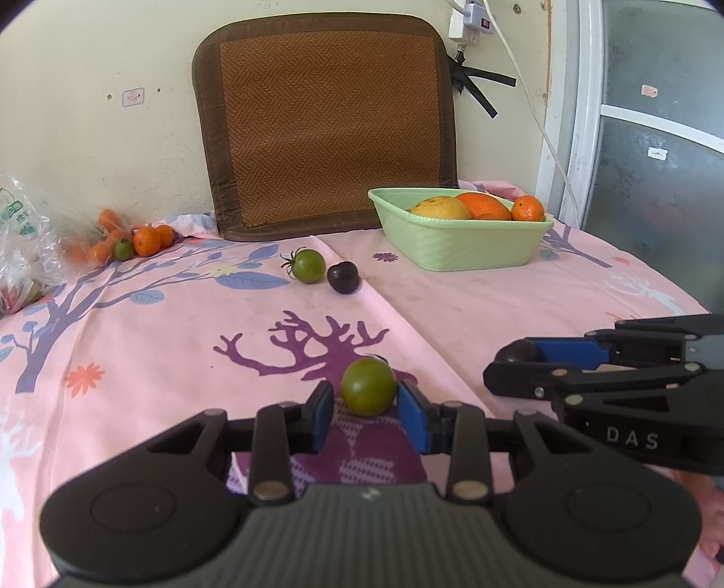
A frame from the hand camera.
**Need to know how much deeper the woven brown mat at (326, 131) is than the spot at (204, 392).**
About 0.265 metres

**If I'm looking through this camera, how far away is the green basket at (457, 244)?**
About 0.291 metres

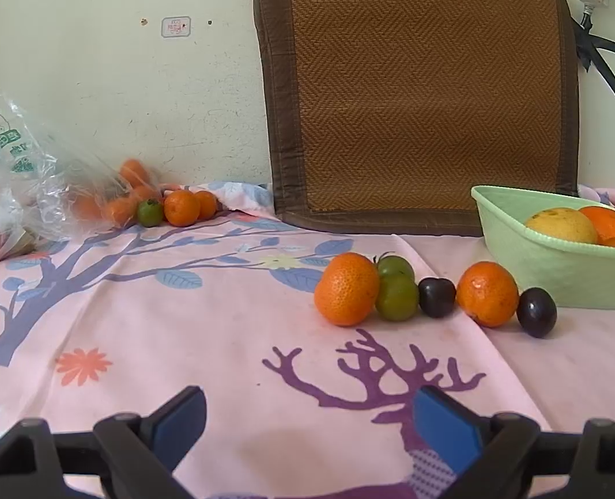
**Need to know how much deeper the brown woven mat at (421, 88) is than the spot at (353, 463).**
About 0.301 metres

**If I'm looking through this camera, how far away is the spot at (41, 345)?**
About 0.212 metres

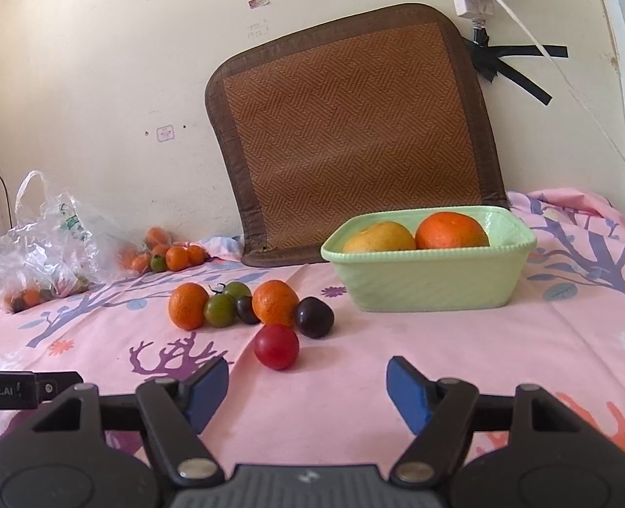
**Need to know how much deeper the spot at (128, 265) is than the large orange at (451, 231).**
About 0.248 metres

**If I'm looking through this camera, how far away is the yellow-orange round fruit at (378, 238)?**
About 0.283 metres

